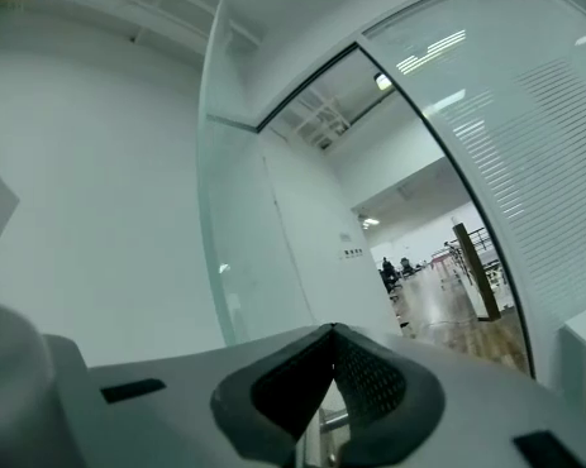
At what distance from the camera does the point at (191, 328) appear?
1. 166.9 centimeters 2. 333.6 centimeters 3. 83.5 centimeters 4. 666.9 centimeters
3.
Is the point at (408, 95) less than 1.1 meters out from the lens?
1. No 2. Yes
2.
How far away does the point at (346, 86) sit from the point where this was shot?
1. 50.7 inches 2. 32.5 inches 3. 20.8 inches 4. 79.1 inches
4.
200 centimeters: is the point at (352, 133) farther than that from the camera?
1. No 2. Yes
2.
